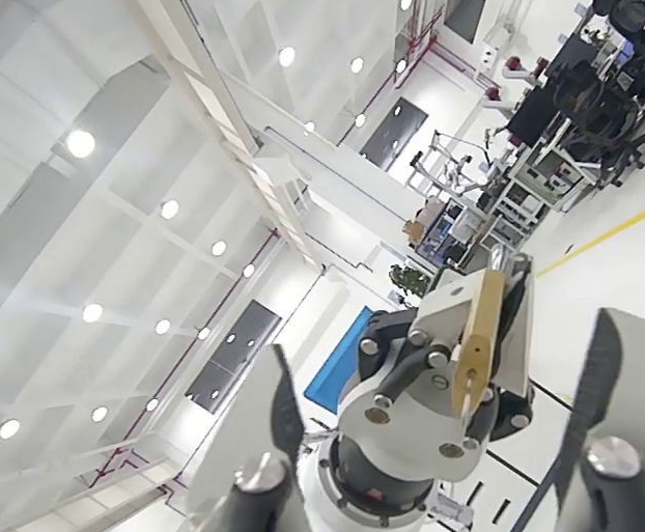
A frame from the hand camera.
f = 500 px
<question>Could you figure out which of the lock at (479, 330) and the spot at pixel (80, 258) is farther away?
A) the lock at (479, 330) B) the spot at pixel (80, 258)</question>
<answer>B) the spot at pixel (80, 258)</answer>
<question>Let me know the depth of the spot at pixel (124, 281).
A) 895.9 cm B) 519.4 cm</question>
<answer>B) 519.4 cm</answer>
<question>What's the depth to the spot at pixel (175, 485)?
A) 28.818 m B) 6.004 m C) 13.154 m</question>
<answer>B) 6.004 m</answer>
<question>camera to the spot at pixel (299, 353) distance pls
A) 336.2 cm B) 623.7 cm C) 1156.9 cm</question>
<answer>B) 623.7 cm</answer>
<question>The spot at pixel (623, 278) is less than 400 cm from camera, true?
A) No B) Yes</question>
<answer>B) Yes</answer>
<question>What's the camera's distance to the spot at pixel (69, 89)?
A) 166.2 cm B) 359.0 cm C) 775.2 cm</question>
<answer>B) 359.0 cm</answer>
